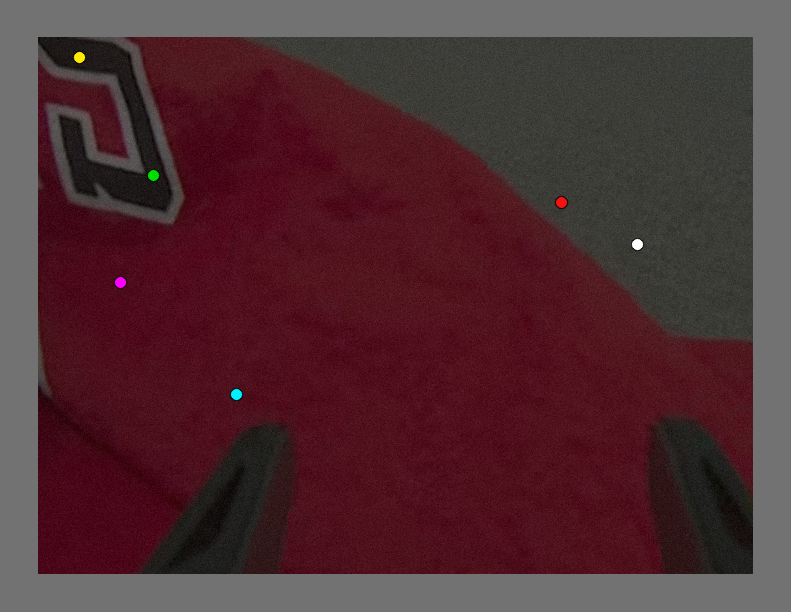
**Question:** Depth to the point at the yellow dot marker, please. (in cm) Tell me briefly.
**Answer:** Around 18.4 cm.

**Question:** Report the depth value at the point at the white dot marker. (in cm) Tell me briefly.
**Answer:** About 25.0 cm from the camera.

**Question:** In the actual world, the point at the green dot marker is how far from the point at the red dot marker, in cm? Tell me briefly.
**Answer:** Around 12.5 cm, point to point.

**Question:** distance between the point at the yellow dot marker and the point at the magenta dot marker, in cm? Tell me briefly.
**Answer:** Close to 4.6 cm.

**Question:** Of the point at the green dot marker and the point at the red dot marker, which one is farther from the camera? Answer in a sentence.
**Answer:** The point at the red dot marker is the more distant one.

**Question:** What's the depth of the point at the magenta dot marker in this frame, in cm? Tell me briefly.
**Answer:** About 18.3 cm from the camera.

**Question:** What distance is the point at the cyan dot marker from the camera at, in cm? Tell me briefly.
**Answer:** 17.1 cm.

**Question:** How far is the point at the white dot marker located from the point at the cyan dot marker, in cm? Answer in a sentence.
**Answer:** My estimate is 13.3 cm.

